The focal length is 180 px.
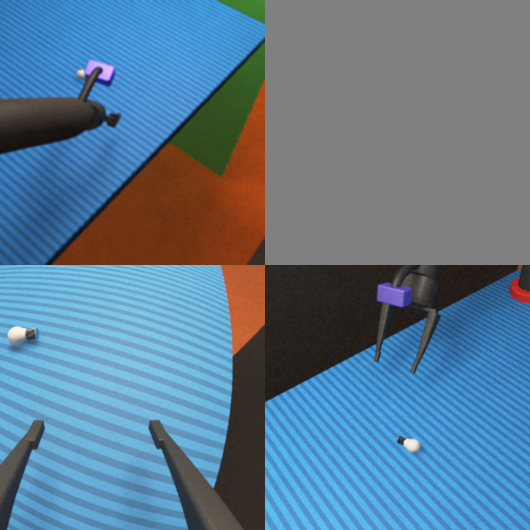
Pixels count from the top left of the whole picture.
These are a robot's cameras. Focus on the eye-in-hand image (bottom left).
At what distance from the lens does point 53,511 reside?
4.80 inches

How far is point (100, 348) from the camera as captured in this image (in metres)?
0.173

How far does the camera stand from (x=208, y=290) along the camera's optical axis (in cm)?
22.9

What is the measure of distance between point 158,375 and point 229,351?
10.2cm

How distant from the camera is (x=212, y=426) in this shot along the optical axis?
0.163 metres

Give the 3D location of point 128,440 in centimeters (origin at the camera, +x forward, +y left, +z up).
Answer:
(15.0, 0.3, -3.6)

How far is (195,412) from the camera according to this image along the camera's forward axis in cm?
16.5

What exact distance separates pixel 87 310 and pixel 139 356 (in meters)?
0.083

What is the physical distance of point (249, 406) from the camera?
0.514 meters

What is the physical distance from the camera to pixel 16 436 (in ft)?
0.448

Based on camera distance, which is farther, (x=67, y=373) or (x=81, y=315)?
(x=81, y=315)

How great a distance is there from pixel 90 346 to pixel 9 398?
9.6 cm

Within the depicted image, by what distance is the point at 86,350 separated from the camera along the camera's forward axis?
0.171 m

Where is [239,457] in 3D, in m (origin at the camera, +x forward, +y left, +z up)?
(0.477, -0.335, -0.181)

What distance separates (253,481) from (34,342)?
1.796 feet
